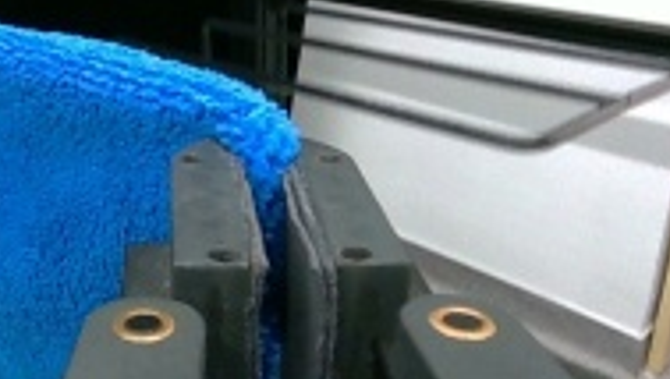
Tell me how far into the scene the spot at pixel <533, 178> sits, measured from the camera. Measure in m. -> 1.577 m
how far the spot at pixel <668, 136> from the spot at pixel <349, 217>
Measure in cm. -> 142.0 cm
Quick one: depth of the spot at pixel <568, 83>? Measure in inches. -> 58.0 in
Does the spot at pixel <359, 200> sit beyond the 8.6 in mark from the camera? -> no
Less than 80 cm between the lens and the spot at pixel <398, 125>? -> no
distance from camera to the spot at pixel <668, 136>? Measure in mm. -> 1402 mm
